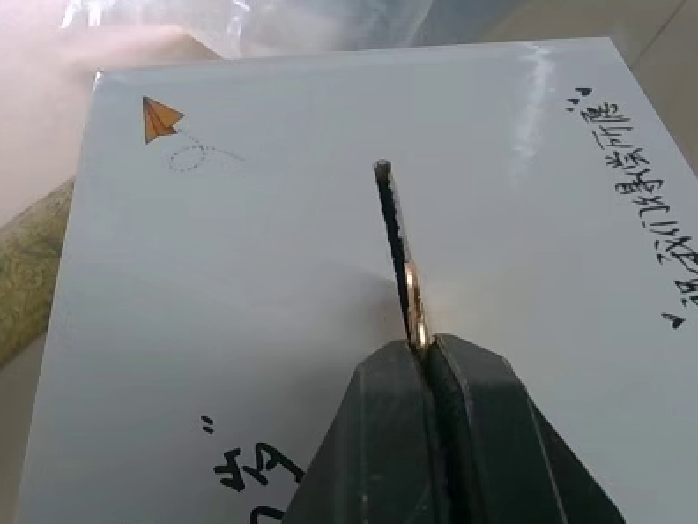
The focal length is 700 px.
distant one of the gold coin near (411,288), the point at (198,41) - the point at (198,41)
